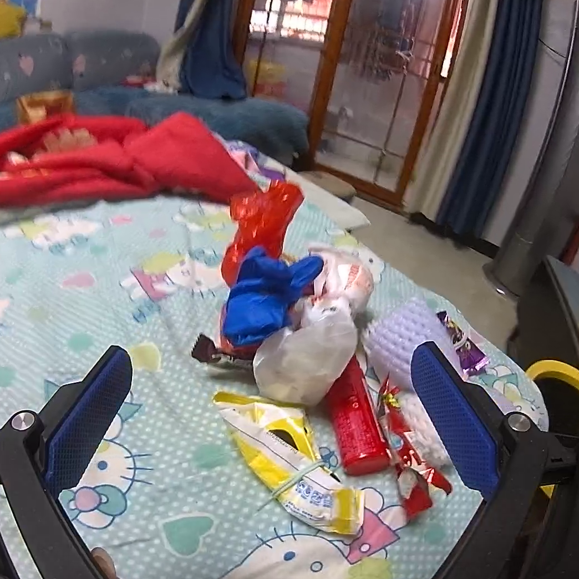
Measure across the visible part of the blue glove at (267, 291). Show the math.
Actual span ≈ 6.8 cm
Edges: (235, 347), (285, 261)
Apparent span = √((285 - 235)² + (347 - 261)²) = 99 px
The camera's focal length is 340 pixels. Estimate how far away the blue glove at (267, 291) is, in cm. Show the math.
Distance from the camera = focal length · actual span / apparent span = 340 · 6.8 / 99 = 23.4 cm
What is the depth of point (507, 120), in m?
1.492
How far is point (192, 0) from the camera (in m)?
1.999
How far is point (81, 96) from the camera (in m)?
1.865
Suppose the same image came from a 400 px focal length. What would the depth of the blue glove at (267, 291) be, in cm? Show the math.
Distance from the camera = focal length · actual span / apparent span = 400 · 6.8 / 99 = 27.5 cm
